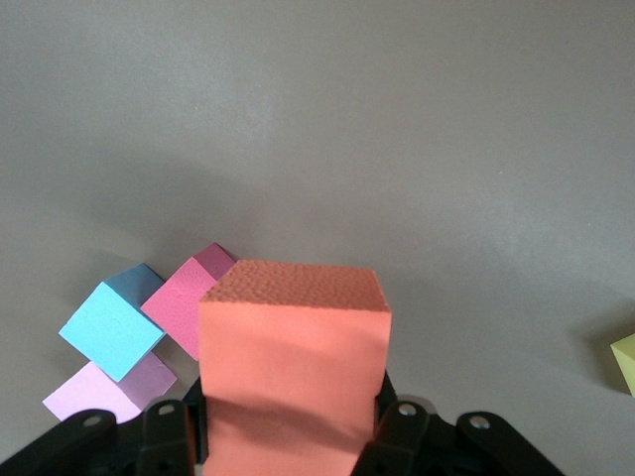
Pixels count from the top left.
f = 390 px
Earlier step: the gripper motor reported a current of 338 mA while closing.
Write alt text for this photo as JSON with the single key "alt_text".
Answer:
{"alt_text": "A black gripper around an orange block, with other colorful blocks on a grey surface"}
Is the spot at (438, 412) more in the foreground than the orange block at (293, 347)?
Answer:
No
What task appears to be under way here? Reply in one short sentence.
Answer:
A gripper seems to be picking up or moving a colored foam block.
nearer the camera? the spot at (386, 113) or the spot at (94, 440)
Answer:
spot at (94, 440)
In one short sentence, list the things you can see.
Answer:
There are orange, magenta, blue, lilac and yellow-green blocks, a black gripper and a plain grey surface.
If I'm looking through this camera, how far away is the spot at (93, 452)? Answer in cm.
Answer:
10.0
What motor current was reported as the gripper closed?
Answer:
338 mA
